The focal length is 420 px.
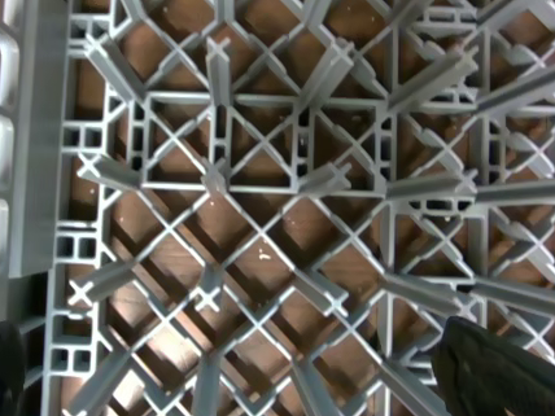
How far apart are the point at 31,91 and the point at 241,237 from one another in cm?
14.5

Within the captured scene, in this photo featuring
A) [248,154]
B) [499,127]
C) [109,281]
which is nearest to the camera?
[109,281]

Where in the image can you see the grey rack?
(305, 166)

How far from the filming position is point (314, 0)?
0.788 feet

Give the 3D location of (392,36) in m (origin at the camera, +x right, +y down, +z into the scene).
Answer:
(0.069, -0.105, 0.266)

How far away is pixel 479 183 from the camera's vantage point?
0.901 feet

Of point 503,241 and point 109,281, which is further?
point 503,241

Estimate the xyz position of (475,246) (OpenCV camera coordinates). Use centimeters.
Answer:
(11.9, 2.4, 27.4)

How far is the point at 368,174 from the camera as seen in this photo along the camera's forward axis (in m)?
0.266

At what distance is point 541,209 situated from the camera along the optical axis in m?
0.283

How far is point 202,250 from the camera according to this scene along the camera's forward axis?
26.2 cm

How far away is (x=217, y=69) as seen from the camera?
0.187 meters

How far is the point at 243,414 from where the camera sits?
0.847ft

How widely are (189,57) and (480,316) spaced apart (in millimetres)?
239

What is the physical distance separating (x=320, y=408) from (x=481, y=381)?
5.78 inches

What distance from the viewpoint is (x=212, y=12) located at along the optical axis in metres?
0.262

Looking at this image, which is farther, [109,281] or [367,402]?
[367,402]

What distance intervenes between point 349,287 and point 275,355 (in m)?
0.063
